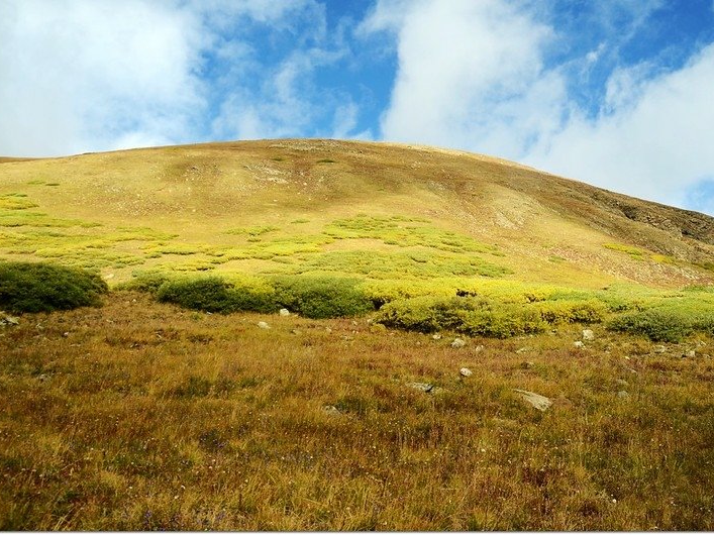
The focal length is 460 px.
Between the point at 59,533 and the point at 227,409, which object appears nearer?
the point at 59,533

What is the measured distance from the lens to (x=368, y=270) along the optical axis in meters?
29.8

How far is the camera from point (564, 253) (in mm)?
43072

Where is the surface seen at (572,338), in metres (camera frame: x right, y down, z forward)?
(7.69, 2.54, 16.15)

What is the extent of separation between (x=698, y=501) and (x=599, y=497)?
1209 mm

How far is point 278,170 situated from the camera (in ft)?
220

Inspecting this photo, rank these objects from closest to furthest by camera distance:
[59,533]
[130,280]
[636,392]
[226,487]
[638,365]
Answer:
[59,533] → [226,487] → [636,392] → [638,365] → [130,280]

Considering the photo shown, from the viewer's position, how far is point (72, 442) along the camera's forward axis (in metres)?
6.11

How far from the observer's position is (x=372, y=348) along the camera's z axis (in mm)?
13868

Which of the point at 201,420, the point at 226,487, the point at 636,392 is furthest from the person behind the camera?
the point at 636,392

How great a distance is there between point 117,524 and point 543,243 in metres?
46.9

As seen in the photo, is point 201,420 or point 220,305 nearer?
point 201,420

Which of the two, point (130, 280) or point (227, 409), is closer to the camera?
point (227, 409)

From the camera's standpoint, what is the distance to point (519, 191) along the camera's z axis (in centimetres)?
6587

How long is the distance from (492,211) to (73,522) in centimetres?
5568

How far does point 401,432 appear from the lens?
290 inches

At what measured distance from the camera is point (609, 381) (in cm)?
1076

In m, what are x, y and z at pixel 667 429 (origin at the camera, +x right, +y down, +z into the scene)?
(5.37, 2.81, 7.76)

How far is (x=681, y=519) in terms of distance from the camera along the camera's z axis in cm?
514

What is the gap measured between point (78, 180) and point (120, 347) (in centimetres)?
5454

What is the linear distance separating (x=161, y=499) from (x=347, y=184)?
59.9 metres

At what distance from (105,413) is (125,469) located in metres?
2.10

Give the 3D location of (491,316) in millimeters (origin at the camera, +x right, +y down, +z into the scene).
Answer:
(5134, 1867, 17359)
